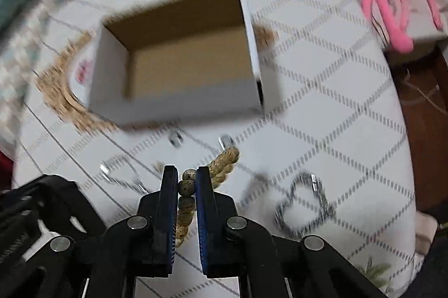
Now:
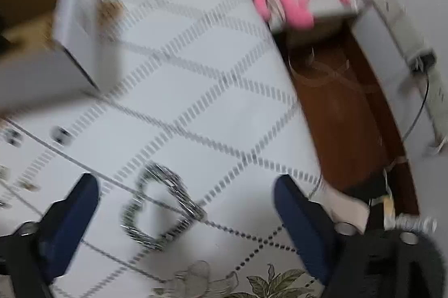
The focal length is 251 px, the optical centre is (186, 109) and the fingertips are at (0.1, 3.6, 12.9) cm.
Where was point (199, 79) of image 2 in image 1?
[341, 107]
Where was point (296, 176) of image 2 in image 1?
[399, 190]
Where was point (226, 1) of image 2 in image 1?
[359, 40]
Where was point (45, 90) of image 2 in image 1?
[221, 104]
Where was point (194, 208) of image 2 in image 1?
[329, 208]
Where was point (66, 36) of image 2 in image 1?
[257, 69]
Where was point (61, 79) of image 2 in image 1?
[240, 99]
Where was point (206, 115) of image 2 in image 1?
[343, 136]
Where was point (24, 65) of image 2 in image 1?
[211, 88]
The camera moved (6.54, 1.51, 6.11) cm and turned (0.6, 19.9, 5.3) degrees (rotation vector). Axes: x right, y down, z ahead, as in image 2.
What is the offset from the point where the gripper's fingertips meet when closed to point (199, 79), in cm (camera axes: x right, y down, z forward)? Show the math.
In image 1: (341, 107)
Lens distortion: too large to triangulate
Estimated depth ≈ 21.5 cm
Right of the camera = (x - centre x) * depth / focal length = (199 - 186) * 21.5 / 251 = 1.1 cm
Down from the camera = (y - centre y) * depth / focal length = (79 - 109) * 21.5 / 251 = -2.6 cm
Offset = (right, down, depth) - fingertips = (1.1, -2.6, 21.5) - (0.1, 3.6, 12.9) = (1.0, -6.2, 8.6) cm
If I closed now, would that point be between the fingertips? no
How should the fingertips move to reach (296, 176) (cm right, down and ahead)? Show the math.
In image 1: (399, 190)
Lens distortion: too large to triangulate
Estimated depth ≈ 18.2 cm
Right of the camera ≈ 8.9 cm
Down from the camera ≈ 5.4 cm
Offset = (right, down, depth) - fingertips = (8.9, 5.4, 18.2) - (0.1, 3.6, 12.9) = (8.8, 1.8, 5.3) cm
If I closed now, would that point be between the fingertips? no
